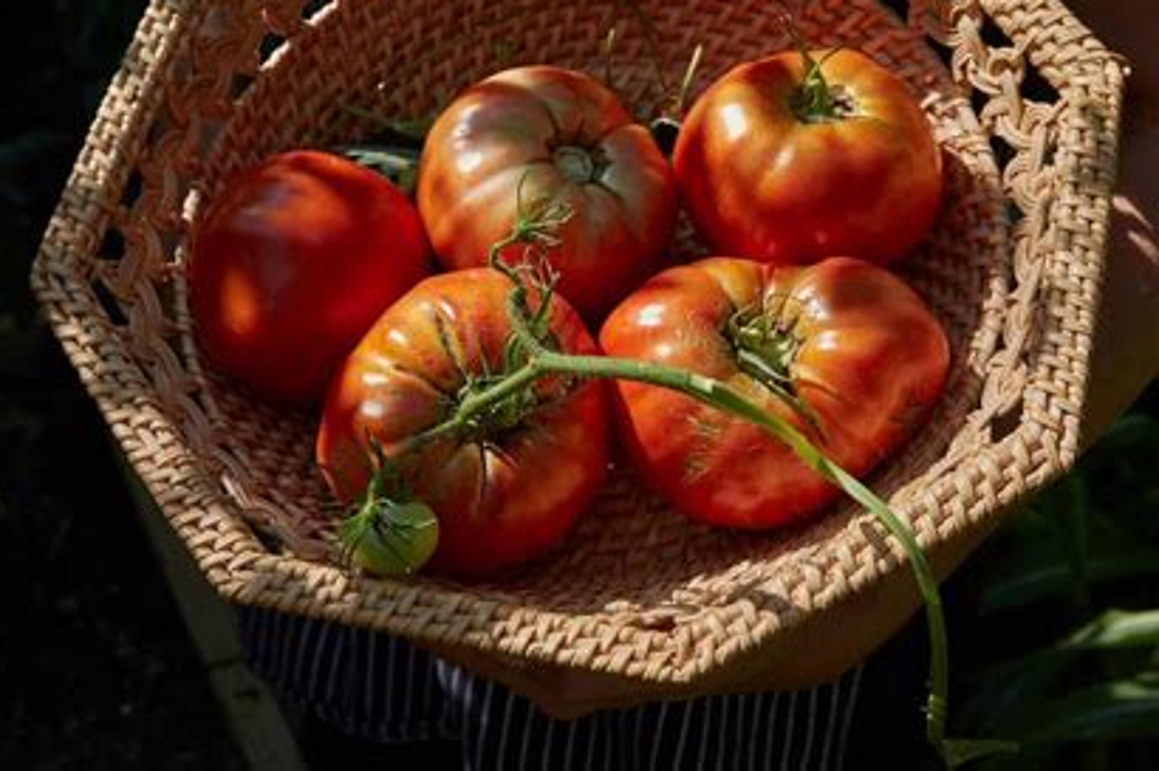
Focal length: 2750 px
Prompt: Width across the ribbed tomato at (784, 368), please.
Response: It's about 4.0 inches across.

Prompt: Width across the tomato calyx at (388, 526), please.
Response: It's about 1.1 inches across.

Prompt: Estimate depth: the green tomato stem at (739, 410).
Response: Approximately 30.9 inches.

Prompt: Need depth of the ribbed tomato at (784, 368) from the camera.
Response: The ribbed tomato at (784, 368) sits about 33.7 inches away.

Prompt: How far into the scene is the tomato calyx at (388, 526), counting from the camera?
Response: Approximately 31.3 inches.

